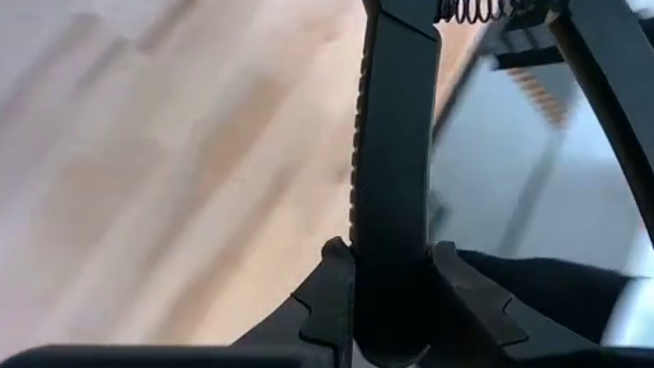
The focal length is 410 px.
* **point (500, 220) depth value:** 1820 millimeters
* **estimated depth of point (118, 301):** 272 millimeters
* **distant one of point (601, 217), point (216, 194):** Point (601, 217)
* **point (594, 145) depth value:** 2277 millimeters
* **point (319, 192)–point (594, 145) distance:** 2496 millimeters
* **point (288, 196) observed depth:** 332 millimeters
